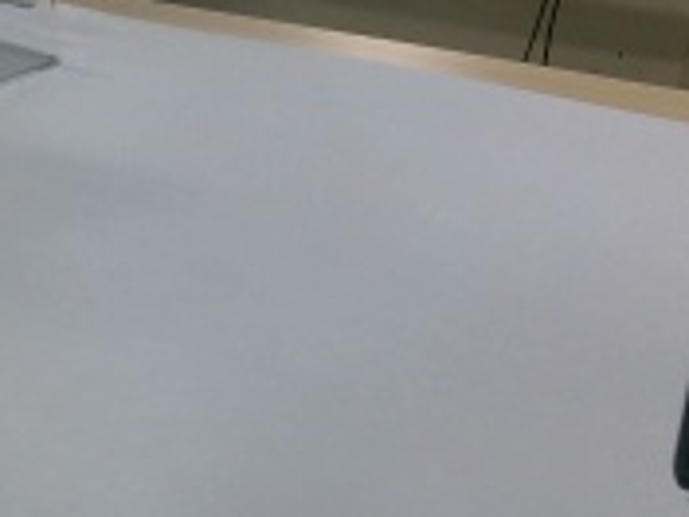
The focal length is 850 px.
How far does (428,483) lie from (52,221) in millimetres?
179

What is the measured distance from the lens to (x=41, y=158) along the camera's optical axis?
14.16 inches

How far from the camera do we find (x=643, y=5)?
1490 millimetres

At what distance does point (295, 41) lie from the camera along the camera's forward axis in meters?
0.567

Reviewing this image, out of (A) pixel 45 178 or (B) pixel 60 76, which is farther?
(B) pixel 60 76

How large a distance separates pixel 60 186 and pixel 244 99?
12.2cm

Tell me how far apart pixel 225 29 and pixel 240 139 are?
0.195 meters

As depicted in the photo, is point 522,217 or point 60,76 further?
point 60,76

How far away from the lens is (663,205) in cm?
34.8

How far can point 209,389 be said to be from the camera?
0.237 meters

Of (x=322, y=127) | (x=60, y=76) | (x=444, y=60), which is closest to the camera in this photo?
(x=322, y=127)

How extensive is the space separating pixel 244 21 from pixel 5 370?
40.8 cm

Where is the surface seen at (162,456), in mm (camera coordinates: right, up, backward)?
(-47, -51, -214)

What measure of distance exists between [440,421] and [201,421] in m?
0.063

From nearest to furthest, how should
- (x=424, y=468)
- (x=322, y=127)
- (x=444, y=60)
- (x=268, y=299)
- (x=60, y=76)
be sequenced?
(x=424, y=468), (x=268, y=299), (x=322, y=127), (x=60, y=76), (x=444, y=60)

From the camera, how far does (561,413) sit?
0.786ft

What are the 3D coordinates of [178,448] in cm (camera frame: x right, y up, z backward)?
(-4.3, -4.9, -21.6)

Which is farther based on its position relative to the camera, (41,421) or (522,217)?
(522,217)

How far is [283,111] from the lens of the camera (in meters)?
0.416

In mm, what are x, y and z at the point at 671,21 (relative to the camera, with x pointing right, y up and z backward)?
(516, 383, -1490)

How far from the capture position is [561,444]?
229mm

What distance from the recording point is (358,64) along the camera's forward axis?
48.0cm

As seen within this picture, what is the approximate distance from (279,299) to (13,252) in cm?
10.0
